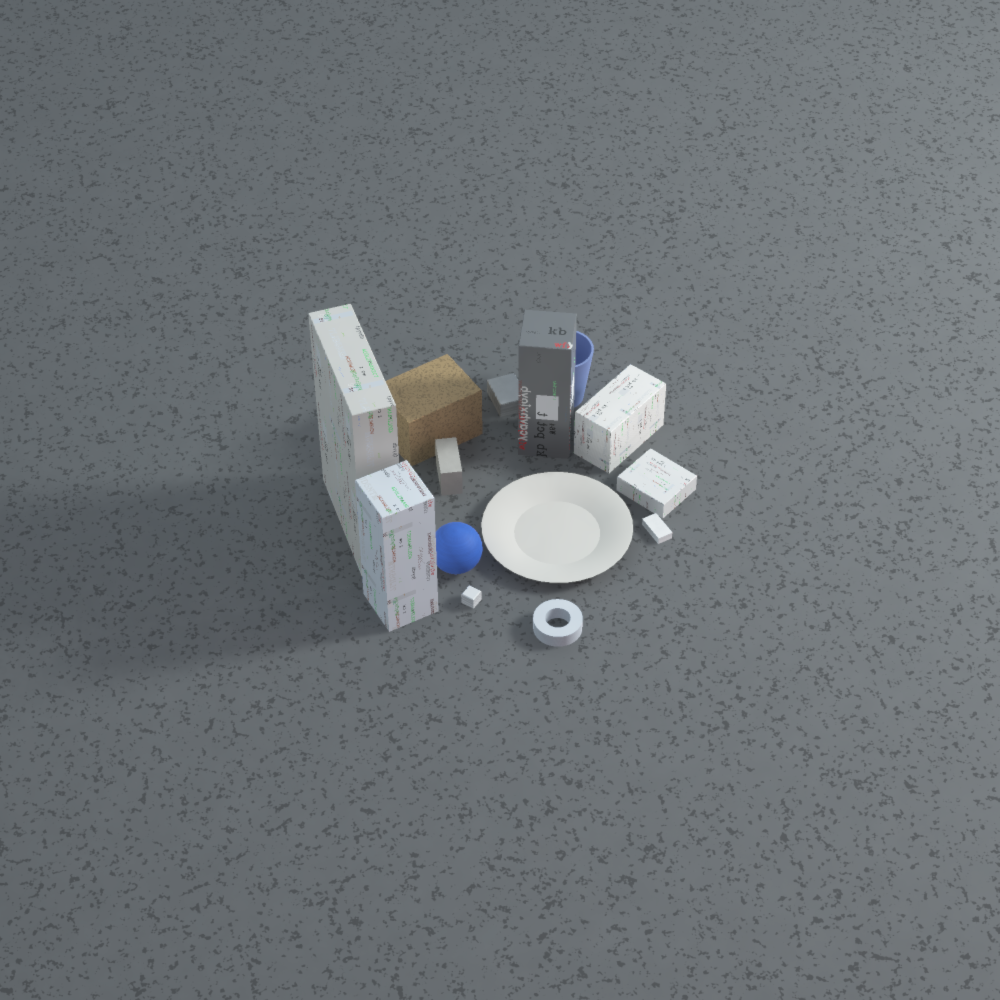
viewer distance to the block at column 504, row 394:
2.9 m
the box at column 397, row 545 depth from viewpoint:
2.6 m
point column 565, row 6 depth value:
3.6 m
depth of point column 567, row 624:
2.7 m
foreground pick, point column 379, row 402 vs point column 493, row 437:
point column 379, row 402
